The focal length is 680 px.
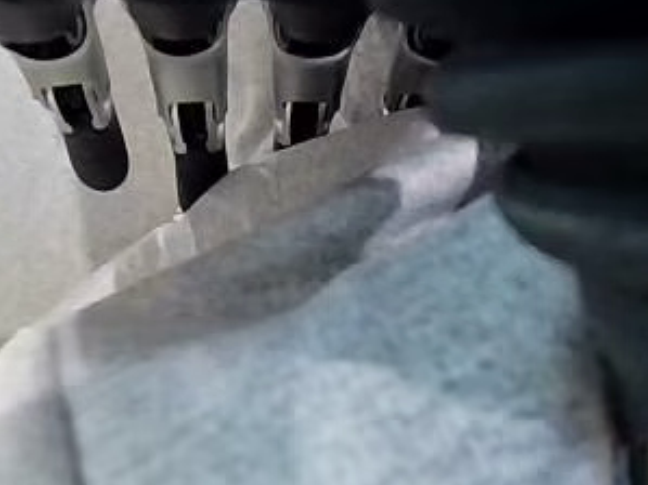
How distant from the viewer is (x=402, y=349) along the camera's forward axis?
0.101 metres

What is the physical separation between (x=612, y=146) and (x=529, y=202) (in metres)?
0.011

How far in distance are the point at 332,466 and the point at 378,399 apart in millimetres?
12

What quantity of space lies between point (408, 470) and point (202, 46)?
0.307 ft

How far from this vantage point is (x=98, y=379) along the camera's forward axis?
99 mm

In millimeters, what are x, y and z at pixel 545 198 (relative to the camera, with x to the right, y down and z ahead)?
(21, -4, 69)

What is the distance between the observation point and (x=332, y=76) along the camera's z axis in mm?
149

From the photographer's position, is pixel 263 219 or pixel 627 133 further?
pixel 263 219

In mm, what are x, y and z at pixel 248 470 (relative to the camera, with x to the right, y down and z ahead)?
(-10, 31, 88)

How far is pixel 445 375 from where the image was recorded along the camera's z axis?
0.323 feet

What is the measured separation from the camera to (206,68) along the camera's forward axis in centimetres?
14.6

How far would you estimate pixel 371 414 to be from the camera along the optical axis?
0.309 ft

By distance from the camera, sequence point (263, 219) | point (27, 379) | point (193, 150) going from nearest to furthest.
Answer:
point (27, 379) → point (263, 219) → point (193, 150)

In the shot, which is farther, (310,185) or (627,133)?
(310,185)

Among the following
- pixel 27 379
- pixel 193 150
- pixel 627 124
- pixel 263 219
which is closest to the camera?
pixel 627 124

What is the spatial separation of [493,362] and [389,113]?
0.079 m

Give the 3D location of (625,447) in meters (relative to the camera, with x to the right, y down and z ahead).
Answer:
(0.037, 0.026, 0.088)

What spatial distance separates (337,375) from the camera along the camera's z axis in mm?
98

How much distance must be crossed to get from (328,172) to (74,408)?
0.074 m

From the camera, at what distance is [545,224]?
70 millimetres

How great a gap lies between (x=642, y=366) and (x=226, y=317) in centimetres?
6.0

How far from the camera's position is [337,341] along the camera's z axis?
0.333 feet

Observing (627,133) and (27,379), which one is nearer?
(627,133)
